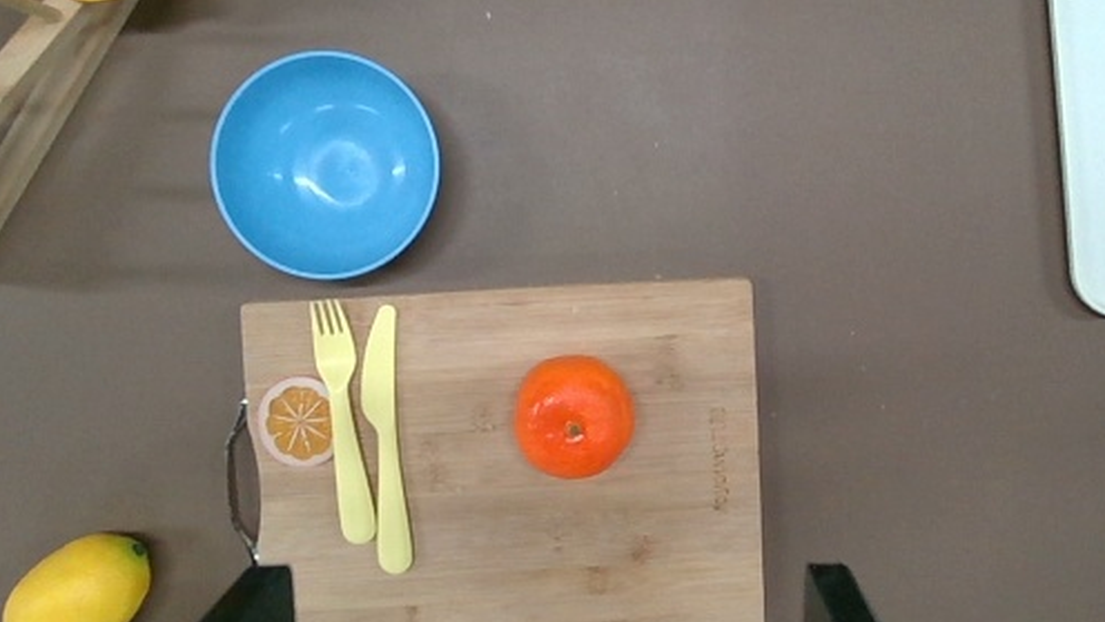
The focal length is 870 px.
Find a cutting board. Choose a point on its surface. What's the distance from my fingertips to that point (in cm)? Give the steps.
Where the fingertips would meet: at (552, 583), depth ≈ 16.4 cm
Cutting board: at (640, 549), depth ≈ 56.4 cm
Ahead = object depth − fingertip depth = 56.4 − 16.4 = 40.0 cm
Right of the fingertips ≈ 3.3 cm
Down from the fingertips ≈ 12.9 cm
Distance = √(ahead² + right² + down²) = √(40.0² + 3.3² + 12.9²) = 42.2 cm
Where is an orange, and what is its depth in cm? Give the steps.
Position in the image: (571, 404)
Edges: (574, 355), (574, 478)
Apparent size = 478 − 355 = 123 px
Actual size ≈ 7.3 cm
Depth = focal length × actual size / apparent size = 870 × 7.3 / 123 = 51.6 cm
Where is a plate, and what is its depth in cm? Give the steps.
Position in the image: (324, 163)
Edges: (212, 164), (439, 164)
Apparent size = 439 − 212 = 227 px
Actual size ≈ 13.6 cm
Depth = focal length × actual size / apparent size = 870 × 13.6 / 227 = 52.1 cm
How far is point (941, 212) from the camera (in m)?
0.579
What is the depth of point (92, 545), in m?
0.536
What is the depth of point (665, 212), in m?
0.573
